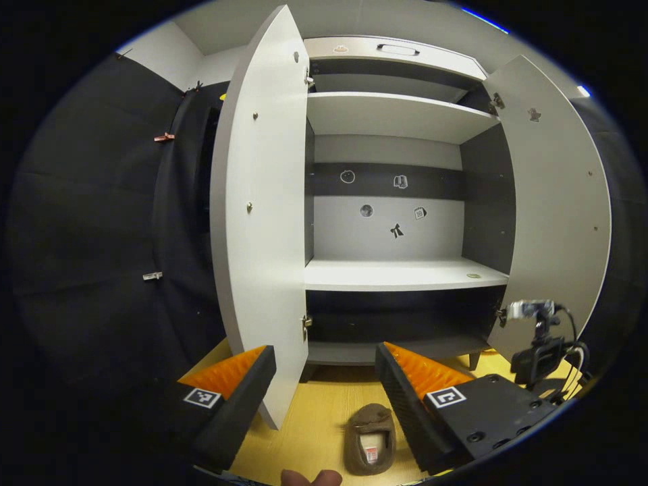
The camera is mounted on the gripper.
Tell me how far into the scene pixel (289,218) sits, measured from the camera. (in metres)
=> 0.302
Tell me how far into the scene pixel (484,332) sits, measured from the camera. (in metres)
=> 0.395
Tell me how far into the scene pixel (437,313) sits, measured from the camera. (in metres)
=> 0.576
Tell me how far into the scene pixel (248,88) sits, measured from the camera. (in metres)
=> 0.134
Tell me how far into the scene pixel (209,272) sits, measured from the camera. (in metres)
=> 0.895
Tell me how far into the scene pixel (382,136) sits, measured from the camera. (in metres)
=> 0.602
